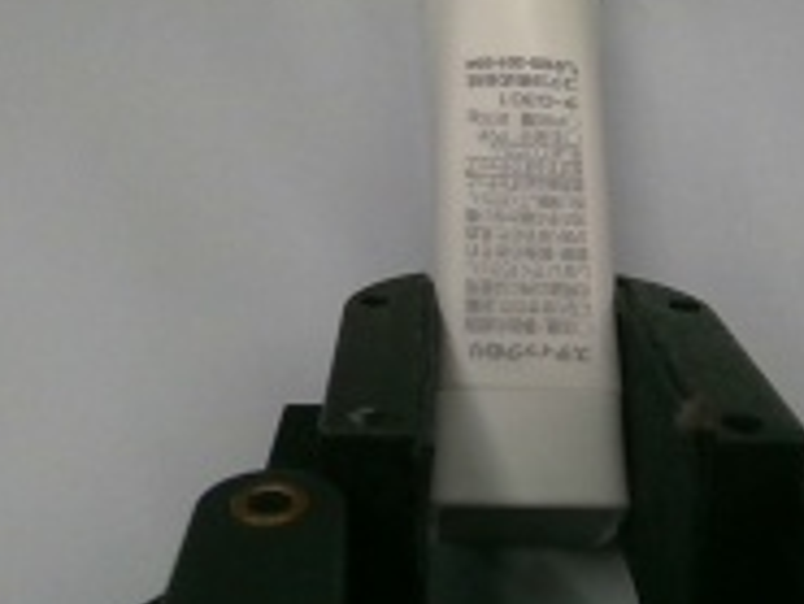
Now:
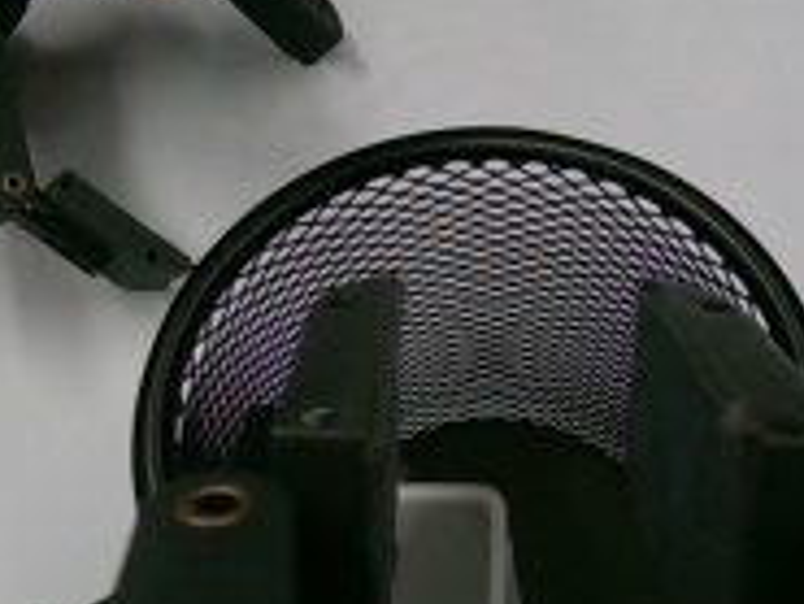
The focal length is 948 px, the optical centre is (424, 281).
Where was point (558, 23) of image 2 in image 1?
out of view
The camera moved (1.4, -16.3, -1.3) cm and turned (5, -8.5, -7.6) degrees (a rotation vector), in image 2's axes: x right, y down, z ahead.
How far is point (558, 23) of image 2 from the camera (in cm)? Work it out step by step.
Same point in image 1: out of view, so can't triangulate
Depth by eye ≈ 30.2 cm
